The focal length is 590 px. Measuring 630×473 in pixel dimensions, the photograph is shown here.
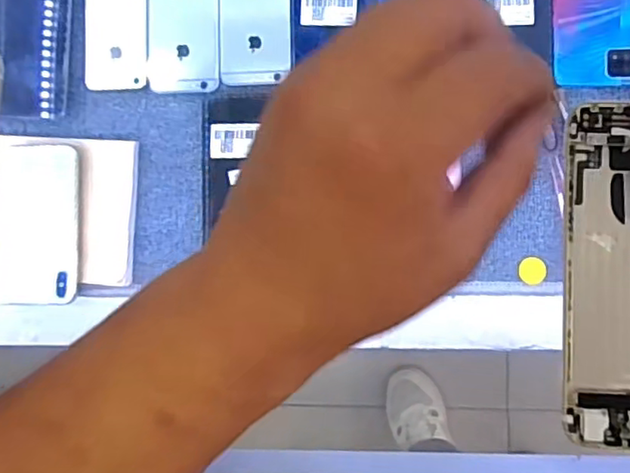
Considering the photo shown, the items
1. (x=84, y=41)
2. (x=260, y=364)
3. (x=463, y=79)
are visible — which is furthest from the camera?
(x=84, y=41)

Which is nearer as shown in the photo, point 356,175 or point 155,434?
point 356,175

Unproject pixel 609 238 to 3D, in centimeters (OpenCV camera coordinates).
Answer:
(11.9, 0.1, 22.6)

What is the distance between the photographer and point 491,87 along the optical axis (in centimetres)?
15.9

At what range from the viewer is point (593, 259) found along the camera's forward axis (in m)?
0.23

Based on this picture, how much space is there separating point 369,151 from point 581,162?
0.12m

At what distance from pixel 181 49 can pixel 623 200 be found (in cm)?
42.8

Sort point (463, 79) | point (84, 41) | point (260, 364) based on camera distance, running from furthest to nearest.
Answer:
point (84, 41) → point (260, 364) → point (463, 79)

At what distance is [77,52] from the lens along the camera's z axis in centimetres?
56.5

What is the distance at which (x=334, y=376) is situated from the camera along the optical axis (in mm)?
1153

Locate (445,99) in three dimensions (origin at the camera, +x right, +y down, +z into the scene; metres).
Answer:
(0.036, -0.038, 0.158)

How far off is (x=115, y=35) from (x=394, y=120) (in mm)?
477

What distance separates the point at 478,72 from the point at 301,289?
8.3 cm

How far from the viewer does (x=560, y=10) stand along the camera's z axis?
0.46 m

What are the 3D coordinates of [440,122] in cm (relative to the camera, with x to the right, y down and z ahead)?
(3.5, -3.2, 15.8)

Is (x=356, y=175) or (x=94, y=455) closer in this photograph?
(x=356, y=175)

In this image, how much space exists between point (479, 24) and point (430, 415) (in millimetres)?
1023

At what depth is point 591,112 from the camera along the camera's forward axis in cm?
22.1

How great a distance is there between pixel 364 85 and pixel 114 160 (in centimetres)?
45.1

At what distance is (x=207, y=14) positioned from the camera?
0.54 m

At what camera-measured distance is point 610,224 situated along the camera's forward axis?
22.6 centimetres

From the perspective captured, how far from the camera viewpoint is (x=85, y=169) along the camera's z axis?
1.861 ft

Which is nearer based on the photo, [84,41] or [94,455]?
[94,455]
